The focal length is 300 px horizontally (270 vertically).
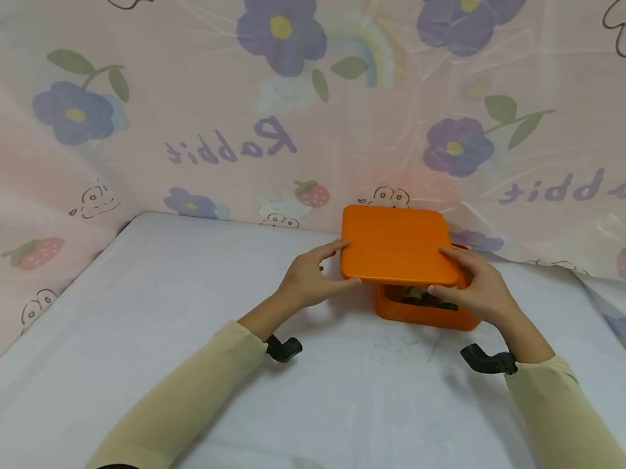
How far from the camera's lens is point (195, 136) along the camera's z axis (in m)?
0.531

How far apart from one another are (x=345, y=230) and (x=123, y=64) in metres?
0.437

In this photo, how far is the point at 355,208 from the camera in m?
0.562

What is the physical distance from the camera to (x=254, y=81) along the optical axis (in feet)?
1.442

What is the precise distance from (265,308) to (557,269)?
0.621 metres

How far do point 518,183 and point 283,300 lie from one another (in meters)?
0.441

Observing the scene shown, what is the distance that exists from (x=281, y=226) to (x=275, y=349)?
0.348 m

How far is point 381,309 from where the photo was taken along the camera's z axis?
53.5cm

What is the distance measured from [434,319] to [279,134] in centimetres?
43.9

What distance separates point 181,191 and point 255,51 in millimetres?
369

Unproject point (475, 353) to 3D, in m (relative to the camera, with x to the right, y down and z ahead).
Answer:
(0.216, 0.177, 0.397)

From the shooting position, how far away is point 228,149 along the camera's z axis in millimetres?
533

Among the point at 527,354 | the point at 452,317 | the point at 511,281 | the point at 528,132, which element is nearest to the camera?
the point at 527,354

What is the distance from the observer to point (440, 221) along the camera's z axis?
0.542 meters

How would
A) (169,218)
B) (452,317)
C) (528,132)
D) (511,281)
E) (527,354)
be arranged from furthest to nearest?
(169,218)
(511,281)
(452,317)
(528,132)
(527,354)

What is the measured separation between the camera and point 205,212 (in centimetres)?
72.1

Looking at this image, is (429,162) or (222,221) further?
(222,221)

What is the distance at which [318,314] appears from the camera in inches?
21.02

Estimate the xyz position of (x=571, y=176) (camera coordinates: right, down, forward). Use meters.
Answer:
(0.419, -0.104, 0.476)

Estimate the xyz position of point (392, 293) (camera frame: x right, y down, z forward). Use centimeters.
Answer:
(14.4, 11.8, 54.1)

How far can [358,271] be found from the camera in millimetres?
545

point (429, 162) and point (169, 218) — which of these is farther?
point (169, 218)

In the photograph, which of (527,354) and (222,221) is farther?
(222,221)
